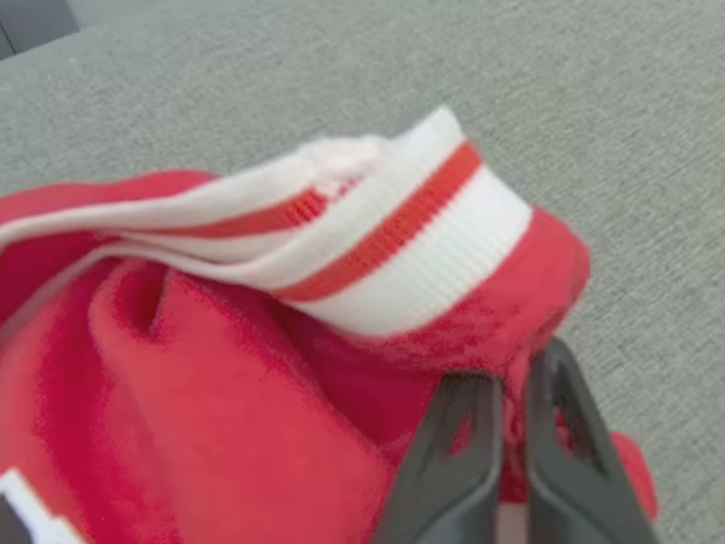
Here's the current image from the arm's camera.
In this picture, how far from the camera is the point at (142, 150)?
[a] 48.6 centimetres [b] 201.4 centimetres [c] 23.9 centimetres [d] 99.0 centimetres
[c]
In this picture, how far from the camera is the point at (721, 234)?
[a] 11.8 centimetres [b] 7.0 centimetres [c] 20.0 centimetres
[c]
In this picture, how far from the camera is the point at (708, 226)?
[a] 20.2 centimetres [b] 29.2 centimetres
[a]
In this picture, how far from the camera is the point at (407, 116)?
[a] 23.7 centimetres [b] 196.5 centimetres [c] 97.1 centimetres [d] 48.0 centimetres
[a]
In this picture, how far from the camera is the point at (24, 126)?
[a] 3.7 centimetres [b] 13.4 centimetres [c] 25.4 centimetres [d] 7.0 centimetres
[c]
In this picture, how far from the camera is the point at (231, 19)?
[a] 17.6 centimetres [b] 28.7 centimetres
[b]
